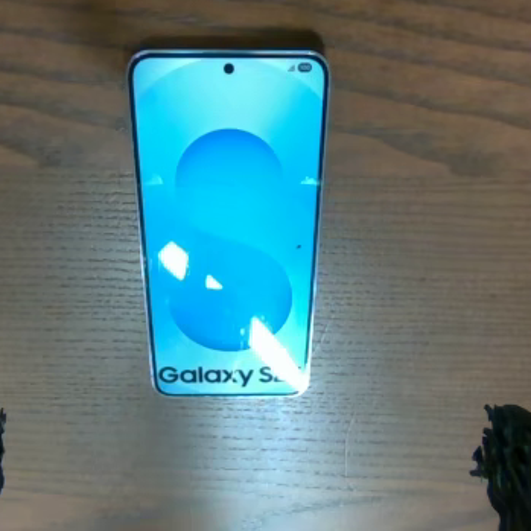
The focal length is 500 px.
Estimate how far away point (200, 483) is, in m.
0.259
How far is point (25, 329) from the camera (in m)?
0.215
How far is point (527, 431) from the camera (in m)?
0.082
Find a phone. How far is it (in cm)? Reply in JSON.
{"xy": [228, 105], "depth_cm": 17.1}
